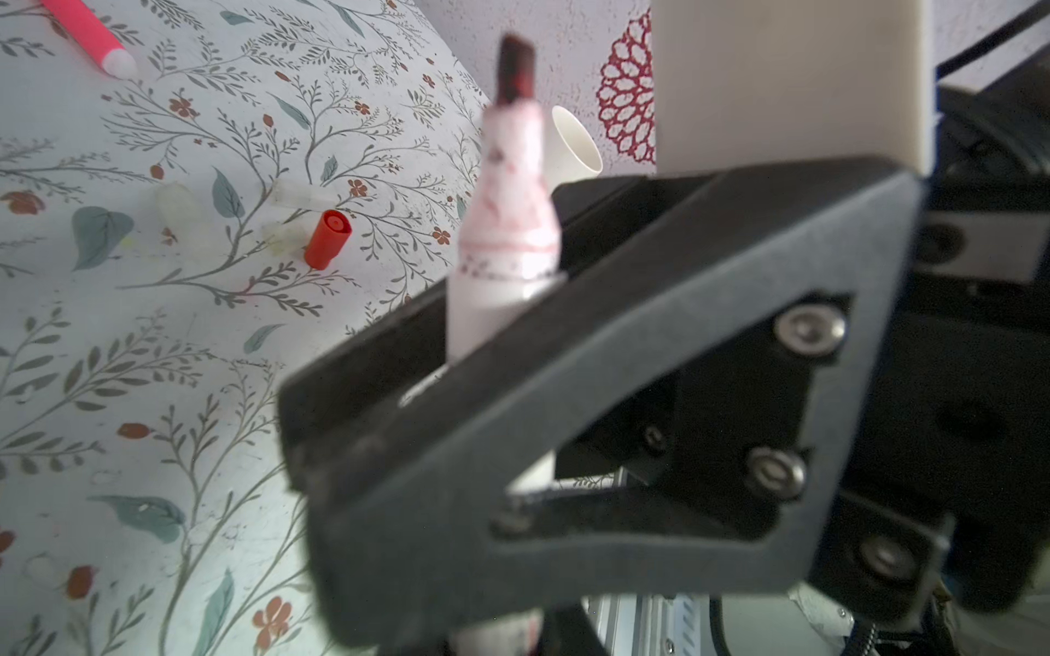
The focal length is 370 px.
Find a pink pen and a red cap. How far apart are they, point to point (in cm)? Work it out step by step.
Pink pen: at (89, 30), depth ≈ 19.3 cm
Red cap: at (333, 230), depth ≈ 21.2 cm
Gap across the image ≈ 15.4 cm
Depth gap = 21.2 − 19.3 = 1.9 cm
Total distance = √(gap across the image² + depth gap²) = √(15.4² + 1.9²) = 15.5 cm
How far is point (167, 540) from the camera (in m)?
0.15
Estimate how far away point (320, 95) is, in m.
0.30
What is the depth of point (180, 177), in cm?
20.5
